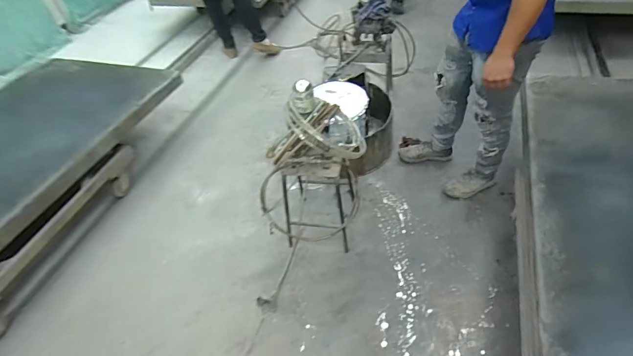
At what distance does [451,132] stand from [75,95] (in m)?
1.98

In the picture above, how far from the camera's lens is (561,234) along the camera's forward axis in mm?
1182

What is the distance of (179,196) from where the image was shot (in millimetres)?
2016

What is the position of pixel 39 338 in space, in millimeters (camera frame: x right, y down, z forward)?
(-1108, 643, 1552)

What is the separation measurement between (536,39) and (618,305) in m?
0.81

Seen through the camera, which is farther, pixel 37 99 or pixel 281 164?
pixel 37 99

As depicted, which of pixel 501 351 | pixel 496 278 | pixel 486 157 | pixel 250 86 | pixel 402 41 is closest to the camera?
pixel 501 351

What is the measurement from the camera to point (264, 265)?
1689mm

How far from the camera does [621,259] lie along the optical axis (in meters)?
1.09

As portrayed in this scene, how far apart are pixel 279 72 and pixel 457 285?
192.7cm

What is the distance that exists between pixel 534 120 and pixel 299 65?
1.76 m

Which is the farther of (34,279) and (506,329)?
(34,279)

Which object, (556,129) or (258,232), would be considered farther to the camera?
(258,232)

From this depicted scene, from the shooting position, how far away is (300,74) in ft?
9.04

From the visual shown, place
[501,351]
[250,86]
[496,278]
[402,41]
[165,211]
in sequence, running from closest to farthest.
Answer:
[501,351] → [496,278] → [165,211] → [402,41] → [250,86]

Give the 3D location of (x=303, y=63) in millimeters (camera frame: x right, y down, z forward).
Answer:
(-99, -840, 2853)

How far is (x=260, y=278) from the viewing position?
5.396ft

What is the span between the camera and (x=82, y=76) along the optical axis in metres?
2.19

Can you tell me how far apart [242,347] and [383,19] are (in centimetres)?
174.6

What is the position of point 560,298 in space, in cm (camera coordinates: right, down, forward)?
(68.6, 33.8, 108.9)

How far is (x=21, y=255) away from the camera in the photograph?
1601mm

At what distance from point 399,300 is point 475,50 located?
983 mm

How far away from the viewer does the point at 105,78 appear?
2156 mm
